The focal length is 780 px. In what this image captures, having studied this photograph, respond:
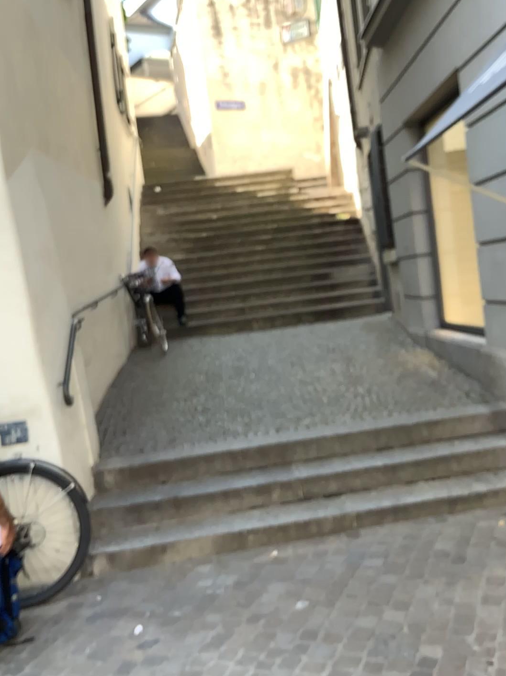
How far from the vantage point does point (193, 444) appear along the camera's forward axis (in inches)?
193

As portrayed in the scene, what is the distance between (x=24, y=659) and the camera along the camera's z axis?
132 inches

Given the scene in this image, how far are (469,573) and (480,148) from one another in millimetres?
2378

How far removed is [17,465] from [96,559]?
645 mm

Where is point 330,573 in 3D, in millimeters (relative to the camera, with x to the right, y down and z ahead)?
(372, 1133, 3800)

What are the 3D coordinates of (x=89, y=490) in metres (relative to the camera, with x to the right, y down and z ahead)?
(-0.96, 0.89, 4.65)

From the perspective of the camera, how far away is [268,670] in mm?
2991

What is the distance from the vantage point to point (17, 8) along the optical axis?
479 centimetres

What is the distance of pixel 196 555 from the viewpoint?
167 inches

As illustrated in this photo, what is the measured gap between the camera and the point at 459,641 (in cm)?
299

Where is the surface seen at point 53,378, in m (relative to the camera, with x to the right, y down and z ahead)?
(-1.11, 0.23, 4.42)

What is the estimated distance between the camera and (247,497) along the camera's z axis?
4.58m

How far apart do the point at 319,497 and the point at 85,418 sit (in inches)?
59.0

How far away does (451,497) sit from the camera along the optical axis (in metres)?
4.45

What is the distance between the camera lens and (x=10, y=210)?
4.12 metres
